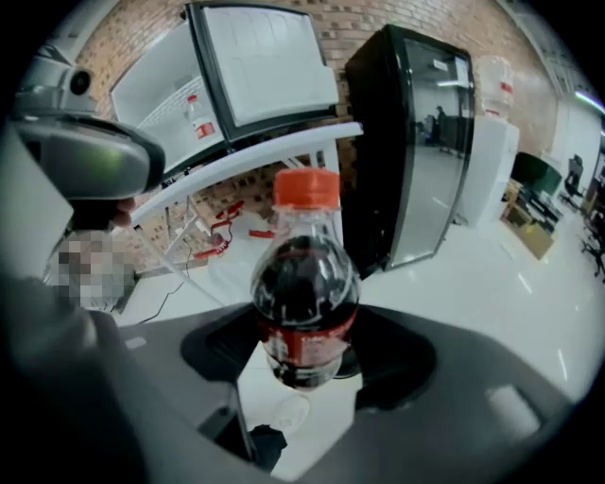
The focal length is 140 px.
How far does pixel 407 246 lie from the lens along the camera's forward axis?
621 millimetres

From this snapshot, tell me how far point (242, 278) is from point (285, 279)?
0.512 metres

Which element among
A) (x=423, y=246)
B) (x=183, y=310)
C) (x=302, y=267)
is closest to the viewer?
(x=302, y=267)

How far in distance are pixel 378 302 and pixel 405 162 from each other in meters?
0.639

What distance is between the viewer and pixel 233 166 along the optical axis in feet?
0.618

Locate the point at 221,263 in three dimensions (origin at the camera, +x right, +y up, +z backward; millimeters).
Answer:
(-304, -96, -479)

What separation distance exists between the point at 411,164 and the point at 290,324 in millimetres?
549

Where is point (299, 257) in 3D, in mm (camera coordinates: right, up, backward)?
(-2, -9, -62)

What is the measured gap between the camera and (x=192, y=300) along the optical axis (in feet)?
2.956

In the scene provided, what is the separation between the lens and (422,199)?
45.7 centimetres

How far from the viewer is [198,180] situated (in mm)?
190

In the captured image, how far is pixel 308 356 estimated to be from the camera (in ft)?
0.212

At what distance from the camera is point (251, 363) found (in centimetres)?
55.8

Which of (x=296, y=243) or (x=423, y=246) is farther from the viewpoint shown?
(x=423, y=246)

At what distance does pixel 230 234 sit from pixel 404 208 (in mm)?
689

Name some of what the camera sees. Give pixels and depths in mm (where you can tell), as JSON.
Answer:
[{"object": "open fridge", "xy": [152, 95]}, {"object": "black cabinet", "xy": [416, 143], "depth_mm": 326}]

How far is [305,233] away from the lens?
0.065m

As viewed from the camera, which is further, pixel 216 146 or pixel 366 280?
pixel 366 280
